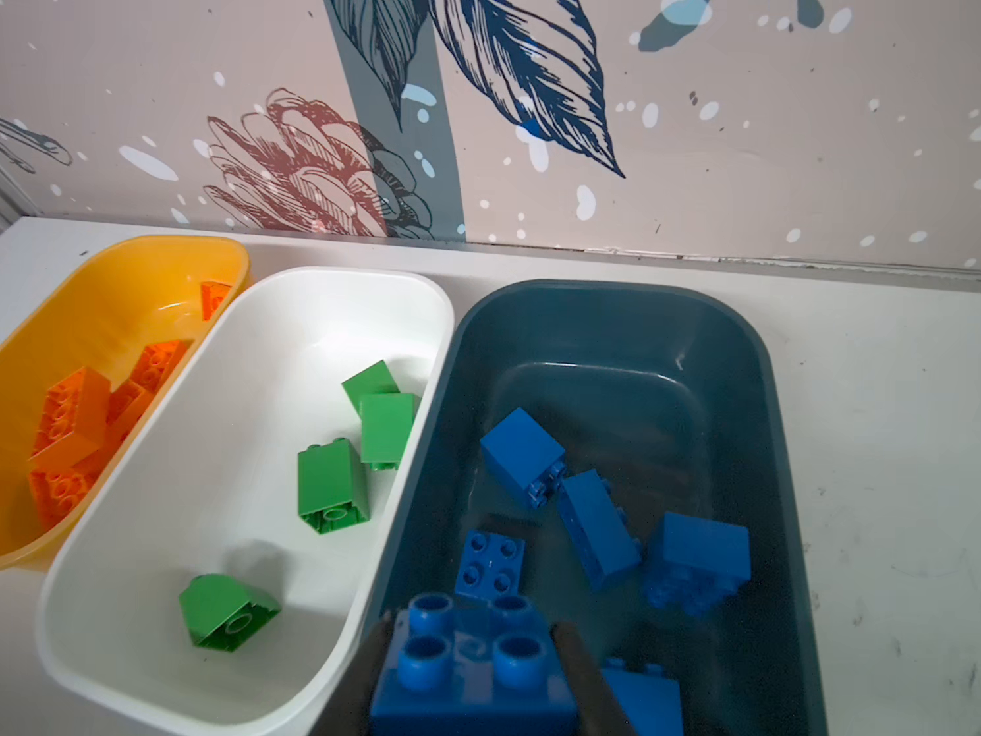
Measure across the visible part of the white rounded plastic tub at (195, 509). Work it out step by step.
Physical size ≈ 24.8 cm
Edge pixels: (164, 729), (307, 268)
Apparent size = √((307 − 164)² + (729 − 268)²) = 483 px
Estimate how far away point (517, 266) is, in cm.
38.1
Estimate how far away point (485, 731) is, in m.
0.068
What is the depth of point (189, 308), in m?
0.404
